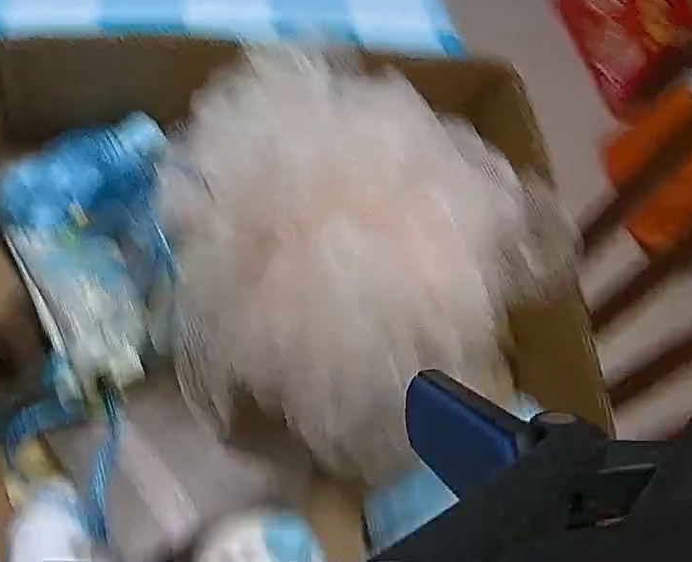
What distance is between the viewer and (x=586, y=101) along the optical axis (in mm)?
1665

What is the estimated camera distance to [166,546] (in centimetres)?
20.8

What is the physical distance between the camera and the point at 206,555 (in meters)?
0.21

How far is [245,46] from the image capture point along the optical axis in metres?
0.30

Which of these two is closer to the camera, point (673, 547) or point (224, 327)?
point (673, 547)

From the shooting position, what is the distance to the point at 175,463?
226 mm

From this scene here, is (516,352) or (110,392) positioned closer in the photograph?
(110,392)

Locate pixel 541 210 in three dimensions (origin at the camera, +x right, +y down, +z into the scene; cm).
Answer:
(8.1, -2.7, 28.7)

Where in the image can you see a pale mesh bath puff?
(340, 211)

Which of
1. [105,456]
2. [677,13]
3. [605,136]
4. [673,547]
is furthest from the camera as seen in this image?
[605,136]

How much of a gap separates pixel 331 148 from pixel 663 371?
0.54 metres

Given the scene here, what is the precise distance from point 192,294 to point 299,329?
0.129ft

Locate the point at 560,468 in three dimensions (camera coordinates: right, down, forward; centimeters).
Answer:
(2.7, 2.3, 8.3)

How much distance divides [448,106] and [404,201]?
14.5 cm

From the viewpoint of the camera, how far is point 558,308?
298mm

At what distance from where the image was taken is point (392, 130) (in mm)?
235

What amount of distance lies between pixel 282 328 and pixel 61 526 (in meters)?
0.10

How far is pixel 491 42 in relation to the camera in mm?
1683
